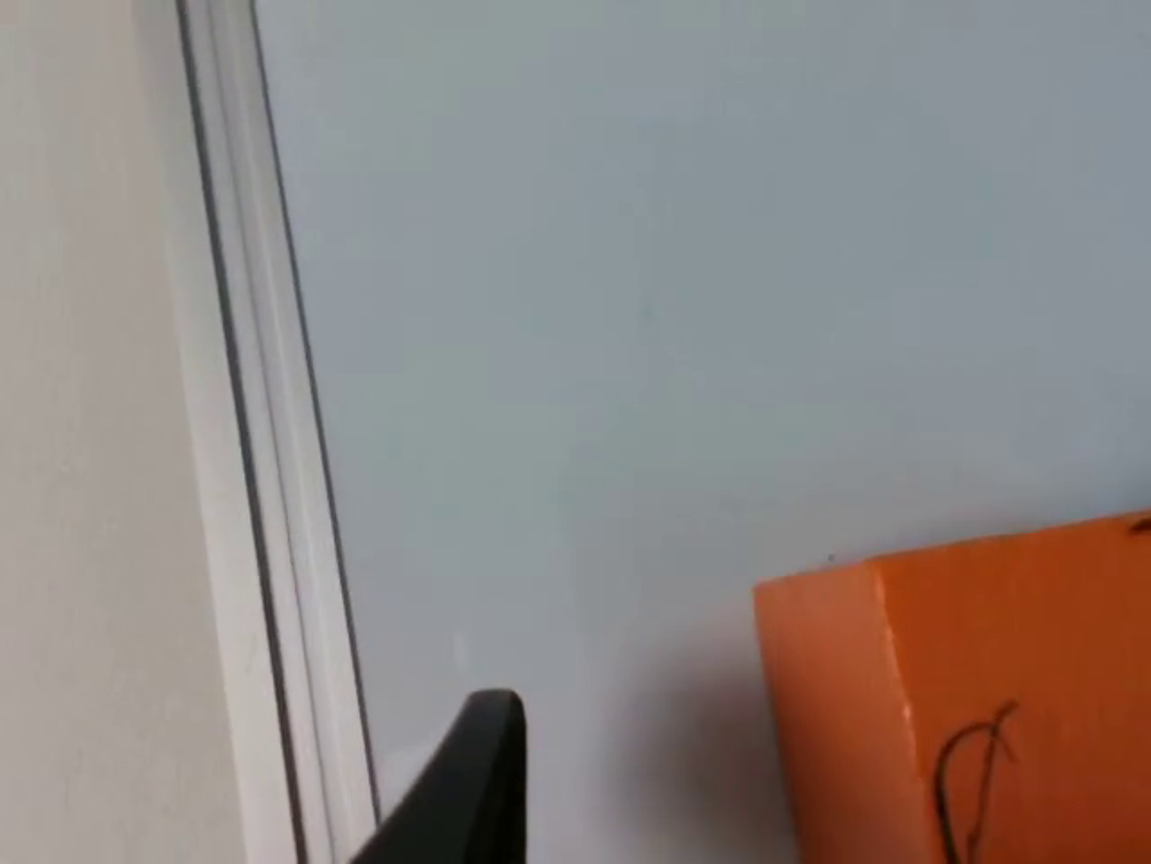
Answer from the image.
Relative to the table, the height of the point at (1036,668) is 62 millimetres.
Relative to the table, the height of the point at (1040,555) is 62 millimetres.
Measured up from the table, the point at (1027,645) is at 62 millimetres.
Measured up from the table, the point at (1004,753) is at 62 millimetres.
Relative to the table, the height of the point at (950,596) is 62 millimetres.
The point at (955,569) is 61 millimetres above the table.
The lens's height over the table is 172 millimetres.
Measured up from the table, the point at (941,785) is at 62 millimetres.
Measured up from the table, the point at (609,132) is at 0 millimetres.
